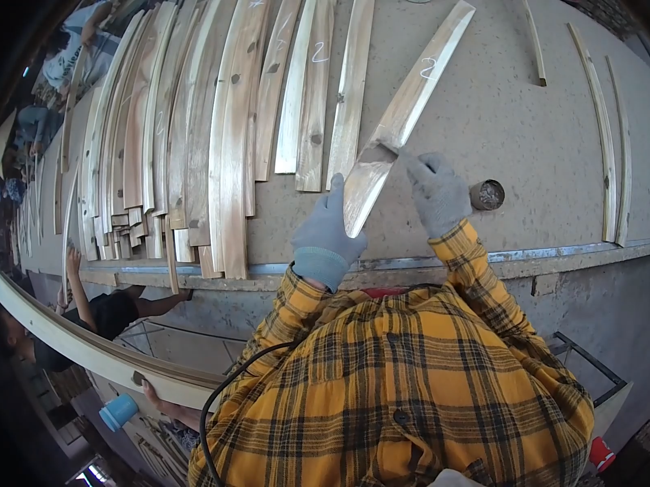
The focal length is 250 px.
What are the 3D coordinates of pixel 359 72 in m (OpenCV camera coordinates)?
(0.061, -0.347, 0.415)

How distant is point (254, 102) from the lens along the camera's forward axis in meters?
0.46

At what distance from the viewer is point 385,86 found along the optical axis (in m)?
0.42

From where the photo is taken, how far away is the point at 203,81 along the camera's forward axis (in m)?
0.43

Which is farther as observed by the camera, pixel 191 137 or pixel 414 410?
pixel 191 137

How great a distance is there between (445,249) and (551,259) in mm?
355

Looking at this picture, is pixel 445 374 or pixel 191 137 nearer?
pixel 445 374

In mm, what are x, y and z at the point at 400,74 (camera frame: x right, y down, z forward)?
(145, -350, 412)

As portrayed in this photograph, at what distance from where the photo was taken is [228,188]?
0.46 meters

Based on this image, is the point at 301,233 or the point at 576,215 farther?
the point at 576,215

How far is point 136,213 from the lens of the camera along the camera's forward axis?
1.486 feet

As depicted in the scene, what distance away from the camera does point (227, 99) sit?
440mm

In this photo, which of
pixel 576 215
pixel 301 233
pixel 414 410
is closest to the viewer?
pixel 414 410

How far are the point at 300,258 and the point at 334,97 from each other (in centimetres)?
34.8

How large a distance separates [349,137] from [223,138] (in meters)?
0.26

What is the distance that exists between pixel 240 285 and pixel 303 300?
0.31 meters

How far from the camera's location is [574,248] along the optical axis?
14.20 inches

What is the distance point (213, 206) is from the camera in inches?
18.71

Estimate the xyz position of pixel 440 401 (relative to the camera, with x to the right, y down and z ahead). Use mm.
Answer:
(88, 126, 152)

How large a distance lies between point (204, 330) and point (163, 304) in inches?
13.60

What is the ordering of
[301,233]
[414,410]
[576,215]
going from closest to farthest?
[414,410] → [301,233] → [576,215]

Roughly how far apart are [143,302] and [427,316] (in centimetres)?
156.9

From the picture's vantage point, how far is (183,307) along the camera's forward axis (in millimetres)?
1587
